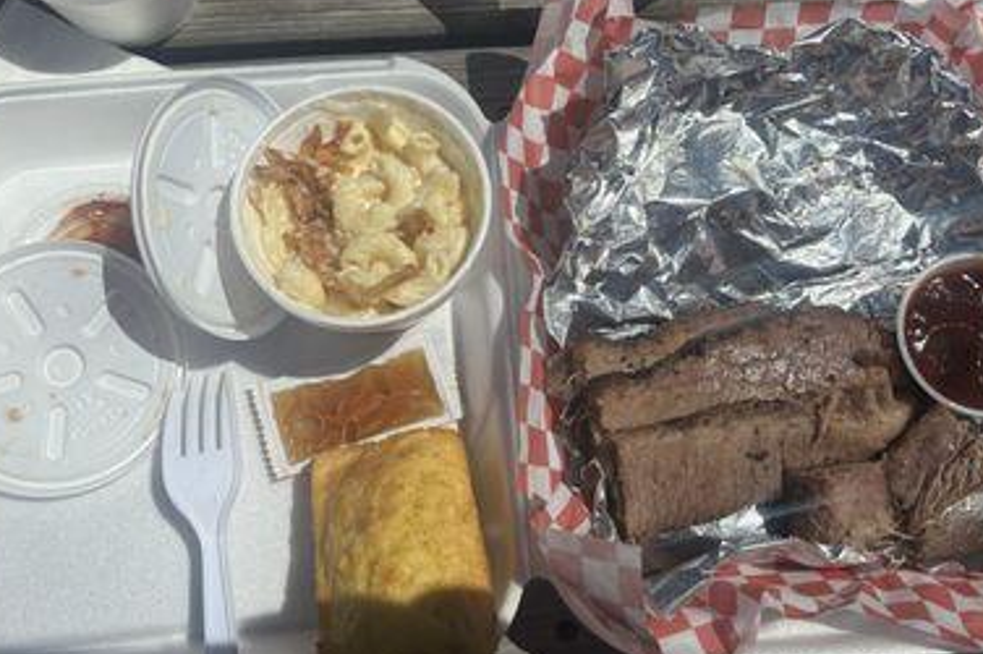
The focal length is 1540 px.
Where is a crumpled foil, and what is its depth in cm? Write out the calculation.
Location: (780, 221)
Opposite edges: (754, 48), (822, 561)
Size in the image = sqrt((822 - 754)^2 + (561 - 48)^2) = 517 px
Real size: about 20.1 cm
Distance from the camera = focal length * real size / size in the image = 1540 * 20.1 / 517 = 59.9 cm
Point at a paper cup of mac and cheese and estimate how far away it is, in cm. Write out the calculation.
Location: (362, 207)
Opposite edges: (236, 244), (484, 173)
Size in the image = sqrt((484 - 236)^2 + (244 - 173)^2) = 258 px
Real size: about 9.4 cm
Distance from the camera = focal length * real size / size in the image = 1540 * 9.4 / 258 = 56.1 cm
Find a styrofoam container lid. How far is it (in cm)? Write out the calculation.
Location: (197, 205)
Opposite edges: (194, 85), (210, 333)
Size in the image = sqrt((210 - 194)^2 + (333 - 85)^2) = 249 px
Real size: about 9.0 cm
Distance from the camera = focal length * real size / size in the image = 1540 * 9.0 / 249 = 55.7 cm
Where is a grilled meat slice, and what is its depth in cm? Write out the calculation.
Location: (749, 370)
Opposite edges: (589, 406), (890, 338)
Size in the image = sqrt((890 - 589)^2 + (406 - 338)^2) = 309 px
Real size: about 11.4 cm
Distance from the camera = focal length * real size / size in the image = 1540 * 11.4 / 309 = 56.8 cm
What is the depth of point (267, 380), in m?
0.568
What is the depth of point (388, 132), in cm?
56.7
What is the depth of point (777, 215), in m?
0.603
